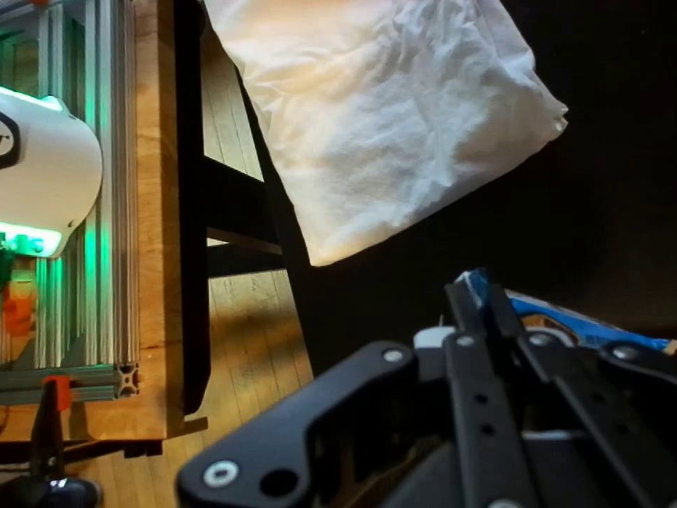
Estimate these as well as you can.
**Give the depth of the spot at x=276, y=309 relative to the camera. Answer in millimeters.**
1339 mm

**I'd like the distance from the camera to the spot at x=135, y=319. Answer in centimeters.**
58.7 cm

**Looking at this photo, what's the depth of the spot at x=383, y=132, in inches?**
18.8 in

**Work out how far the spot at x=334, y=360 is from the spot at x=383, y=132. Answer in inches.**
8.5 in

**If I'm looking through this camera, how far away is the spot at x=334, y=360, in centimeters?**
48.4 cm

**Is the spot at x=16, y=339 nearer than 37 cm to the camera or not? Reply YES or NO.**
NO

